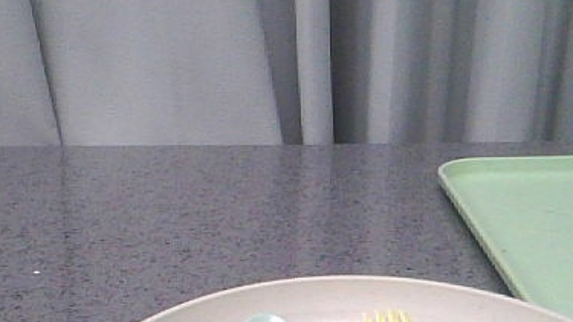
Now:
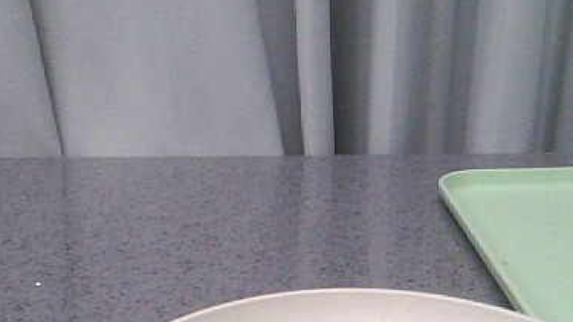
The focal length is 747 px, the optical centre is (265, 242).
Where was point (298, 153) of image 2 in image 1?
[297, 142]
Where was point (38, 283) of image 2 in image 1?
[37, 271]
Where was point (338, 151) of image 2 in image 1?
[337, 140]
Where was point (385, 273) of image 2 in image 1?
[384, 261]
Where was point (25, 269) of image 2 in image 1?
[23, 257]
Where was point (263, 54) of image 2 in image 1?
[262, 43]
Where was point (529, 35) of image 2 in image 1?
[529, 24]
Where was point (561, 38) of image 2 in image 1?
[561, 27]
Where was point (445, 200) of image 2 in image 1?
[444, 189]
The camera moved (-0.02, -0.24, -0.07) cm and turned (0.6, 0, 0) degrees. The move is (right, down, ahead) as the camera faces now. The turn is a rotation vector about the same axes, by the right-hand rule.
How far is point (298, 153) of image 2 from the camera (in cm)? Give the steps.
Match in image 1: (297, 142)
Lens distortion: small
Without the rotation = (297, 142) rotated by (-0.6, 0, 0) degrees = (297, 150)
Disparity in y = 150 − 153 = -3 px, too small to triangulate
Depth ≈ 66.9 cm
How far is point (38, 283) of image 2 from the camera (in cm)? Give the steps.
Match in image 1: (37, 271)
Lens distortion: small
Without the rotation = (37, 271) rotated by (-0.6, 0, 0) degrees = (37, 279)
Disparity in y = 279 − 283 = -4 px, too small to triangulate
Depth ≈ 40.7 cm
